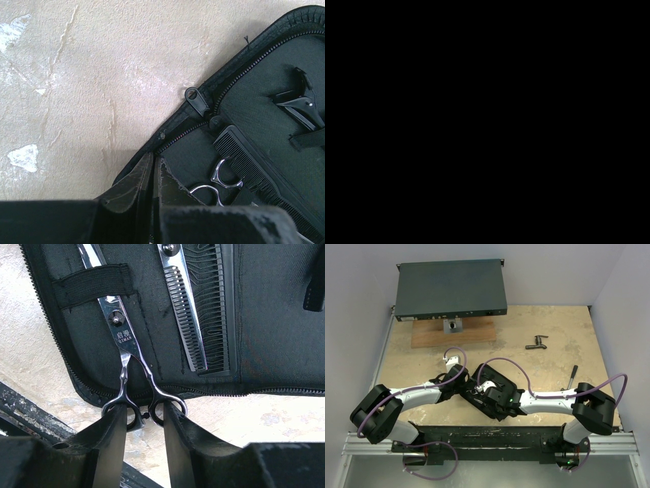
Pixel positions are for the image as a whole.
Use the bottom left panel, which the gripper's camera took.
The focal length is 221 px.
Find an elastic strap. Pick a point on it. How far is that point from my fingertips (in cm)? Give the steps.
Where the fingertips would meet: pixel (144, 408), depth ≈ 14.8 cm
Elastic strap: pixel (90, 282), depth ≈ 11.6 cm
Ahead = object depth − fingertip depth = 11.6 − 14.8 = -3.2 cm
Right of the fingertips ≈ -2.8 cm
Down from the fingertips ≈ -7.2 cm
Total distance = √(ahead² + right² + down²) = √((-3.2)² + (-2.8)² + (-7.2)²) = 8.4 cm
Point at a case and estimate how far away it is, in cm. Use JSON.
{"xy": [273, 335], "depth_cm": 12.5}
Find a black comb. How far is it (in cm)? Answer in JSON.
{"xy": [217, 305], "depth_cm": 12.0}
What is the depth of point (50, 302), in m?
0.120
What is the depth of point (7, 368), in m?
0.141
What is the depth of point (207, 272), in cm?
11.3
